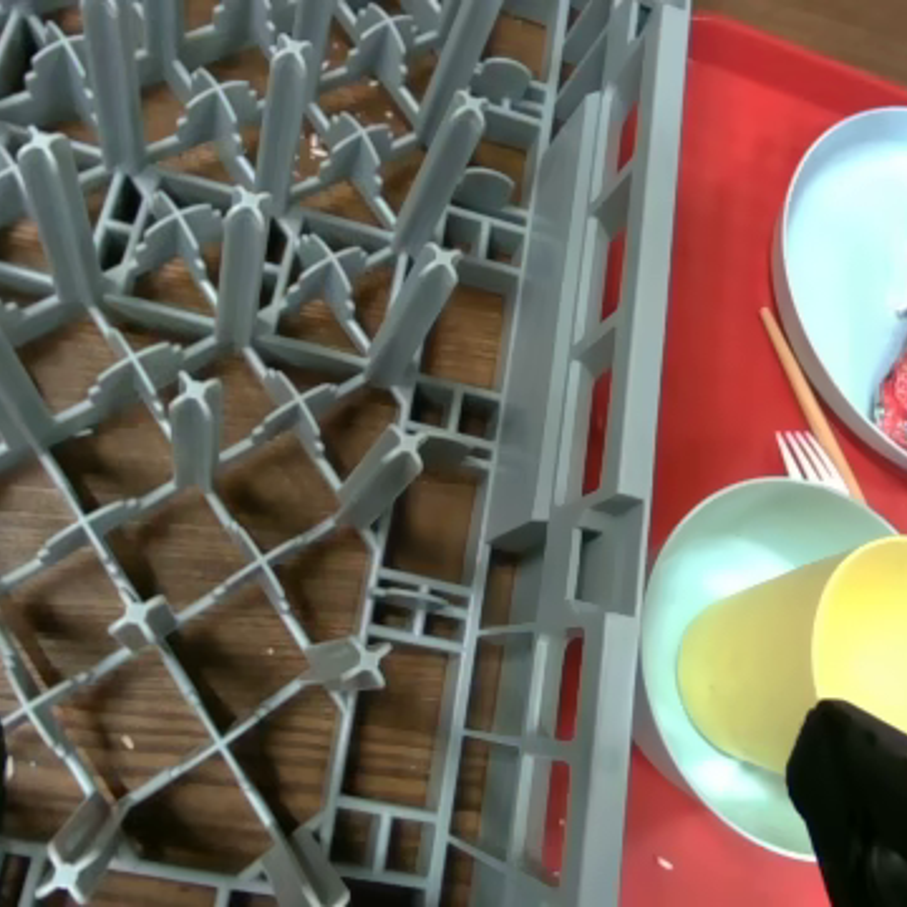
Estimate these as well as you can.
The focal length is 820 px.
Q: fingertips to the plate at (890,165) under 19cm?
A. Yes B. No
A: B
